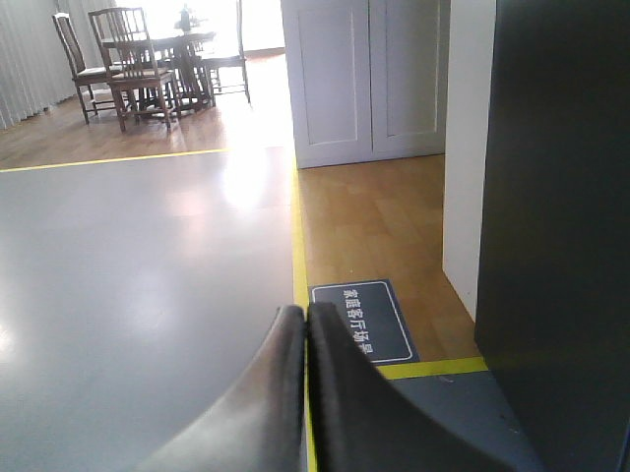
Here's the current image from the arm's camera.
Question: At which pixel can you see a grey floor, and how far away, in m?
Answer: <138, 275>, 2.02 meters

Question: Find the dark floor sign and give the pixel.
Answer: <361, 320>

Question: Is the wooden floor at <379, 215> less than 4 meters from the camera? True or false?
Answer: true

